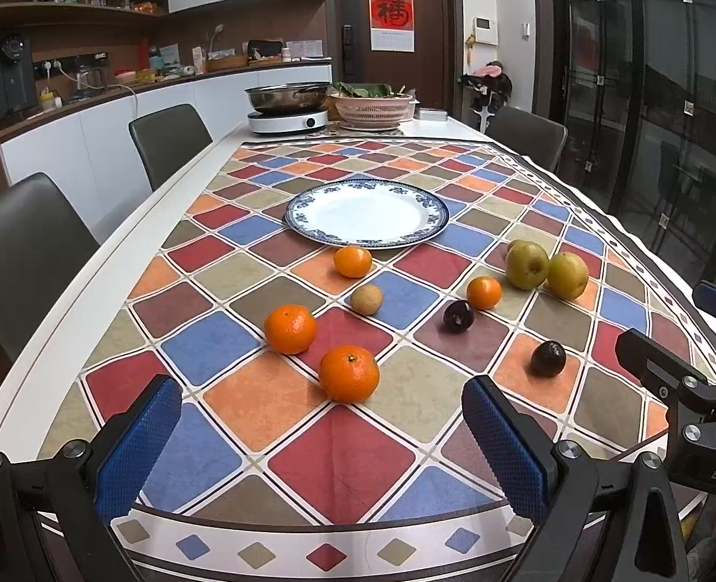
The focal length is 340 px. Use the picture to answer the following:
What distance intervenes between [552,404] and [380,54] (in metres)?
2.622

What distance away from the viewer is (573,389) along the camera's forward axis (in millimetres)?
230

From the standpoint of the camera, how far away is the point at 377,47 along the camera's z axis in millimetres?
2058

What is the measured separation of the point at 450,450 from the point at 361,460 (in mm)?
58

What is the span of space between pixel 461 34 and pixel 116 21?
2305mm

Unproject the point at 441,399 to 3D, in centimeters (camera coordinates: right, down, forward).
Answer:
(6.1, 7.7, 23.2)

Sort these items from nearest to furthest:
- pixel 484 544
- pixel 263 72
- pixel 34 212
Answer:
pixel 484 544
pixel 34 212
pixel 263 72

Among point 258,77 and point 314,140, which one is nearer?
point 314,140

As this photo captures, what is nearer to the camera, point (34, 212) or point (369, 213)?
point (369, 213)

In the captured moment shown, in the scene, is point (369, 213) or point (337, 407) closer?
point (337, 407)

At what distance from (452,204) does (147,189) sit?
1359 mm

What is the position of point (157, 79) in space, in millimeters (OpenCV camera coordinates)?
(-1193, -1303, 1522)

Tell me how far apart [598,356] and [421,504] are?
0.215 meters

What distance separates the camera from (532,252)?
311mm

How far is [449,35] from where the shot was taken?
1980 mm

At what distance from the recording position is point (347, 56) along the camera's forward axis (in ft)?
6.849

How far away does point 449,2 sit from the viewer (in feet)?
5.916

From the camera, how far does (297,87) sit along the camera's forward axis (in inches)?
31.72

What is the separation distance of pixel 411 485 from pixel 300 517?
0.222 ft

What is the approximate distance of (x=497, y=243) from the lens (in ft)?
1.352

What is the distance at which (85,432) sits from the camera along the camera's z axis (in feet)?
0.585

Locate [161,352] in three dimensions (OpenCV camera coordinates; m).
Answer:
(-0.168, 0.054, 0.255)

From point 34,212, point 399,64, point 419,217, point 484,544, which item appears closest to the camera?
point 484,544
